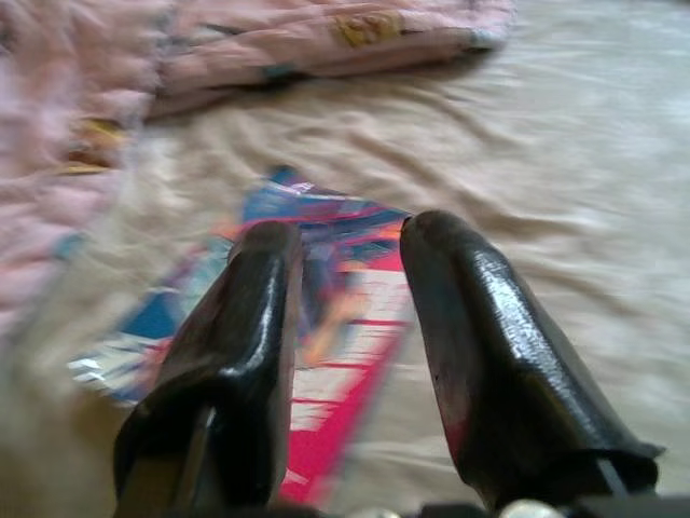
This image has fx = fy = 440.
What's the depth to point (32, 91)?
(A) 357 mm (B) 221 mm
(A)
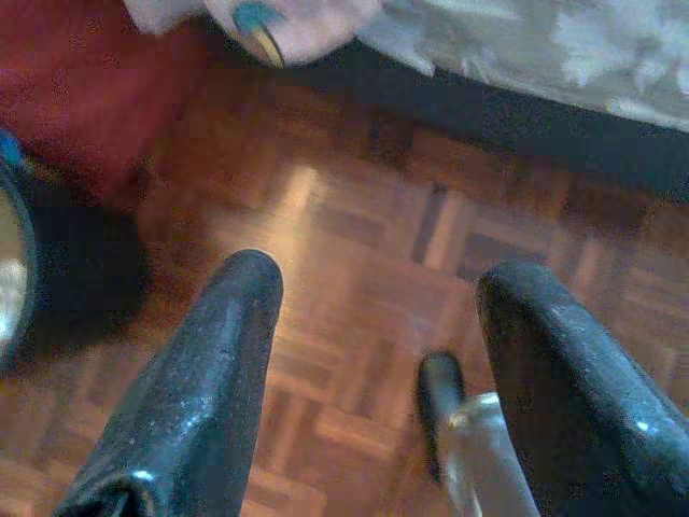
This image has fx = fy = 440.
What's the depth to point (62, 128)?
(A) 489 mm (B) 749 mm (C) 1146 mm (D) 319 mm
(A)
